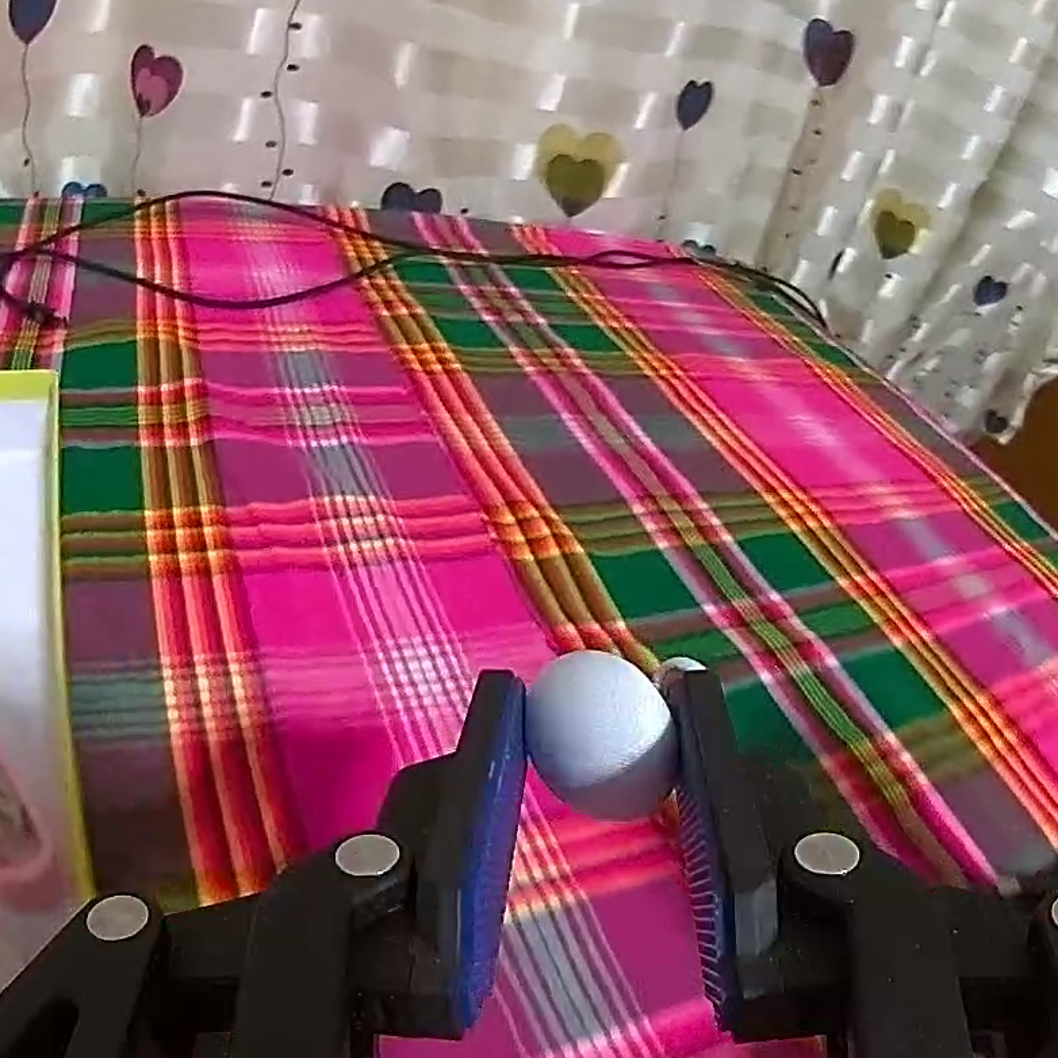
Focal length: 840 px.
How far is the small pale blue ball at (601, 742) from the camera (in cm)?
11.6
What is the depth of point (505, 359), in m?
0.434
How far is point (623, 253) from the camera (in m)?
0.637
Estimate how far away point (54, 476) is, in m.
0.214
